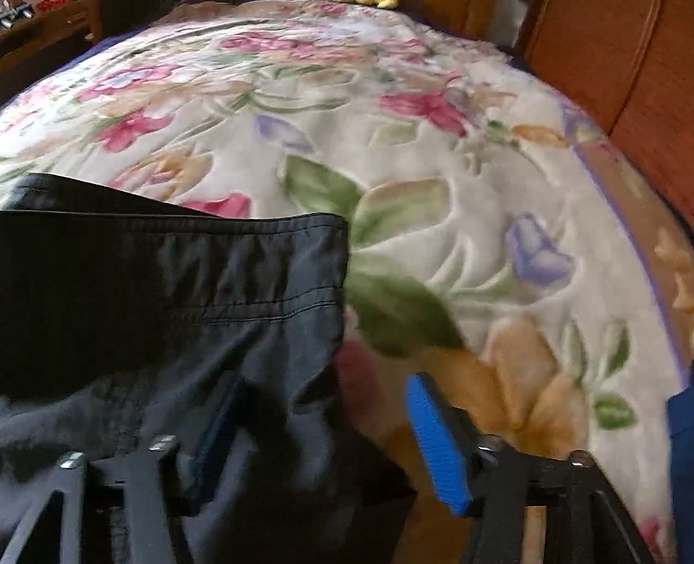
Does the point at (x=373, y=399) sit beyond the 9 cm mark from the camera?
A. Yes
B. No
A. Yes
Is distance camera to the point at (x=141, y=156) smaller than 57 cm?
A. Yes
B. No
A. Yes
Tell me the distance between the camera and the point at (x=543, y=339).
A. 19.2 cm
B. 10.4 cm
A. 19.2 cm
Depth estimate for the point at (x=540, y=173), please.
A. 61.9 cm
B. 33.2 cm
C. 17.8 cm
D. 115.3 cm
B. 33.2 cm
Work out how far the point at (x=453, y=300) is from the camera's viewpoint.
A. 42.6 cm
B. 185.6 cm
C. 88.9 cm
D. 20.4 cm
D. 20.4 cm
